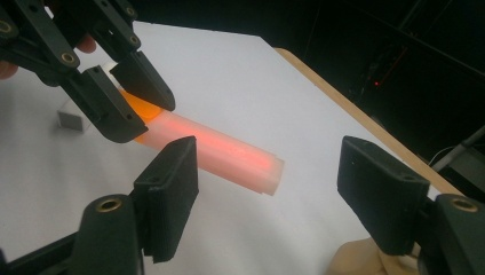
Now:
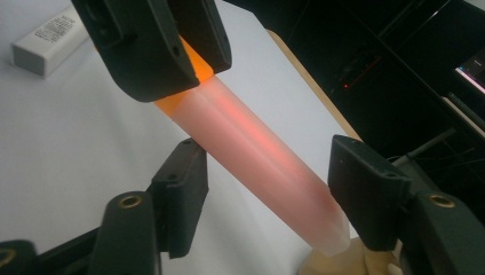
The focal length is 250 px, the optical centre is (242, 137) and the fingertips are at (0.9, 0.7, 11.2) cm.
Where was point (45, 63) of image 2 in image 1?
[82, 121]
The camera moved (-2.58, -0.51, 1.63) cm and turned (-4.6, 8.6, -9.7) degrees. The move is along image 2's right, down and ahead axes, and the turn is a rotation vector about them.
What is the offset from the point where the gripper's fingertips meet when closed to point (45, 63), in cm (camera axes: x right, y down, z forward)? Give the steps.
Same point in image 1: (82, 121)
Lens distortion: small
With the camera's turn undone = (82, 121) rotated by (4.6, -8.6, 9.7) degrees = (28, 64)
Shift in x = 28 - 45 = -17 px
Pixels from centre = 28 - 242 = -214 px
Depth = (focal length * move right - pixels from centre * move ahead) / shift = (250 * (-2.58) - (-214) * 1.63) / (-17) = (-645 - (-348.82)) / (-17) = -296.18 / (-17) = 17.4 cm
Right of the camera ≈ -14.0 cm
Down from the camera ≈ -5.2 cm
Offset = (right, down, depth) - fingertips = (-14.0, -5.2, 17.4) - (0.9, 0.7, 11.2) = (-14.9, -5.9, 6.2) cm
Would the fingertips close on that exact spot? no
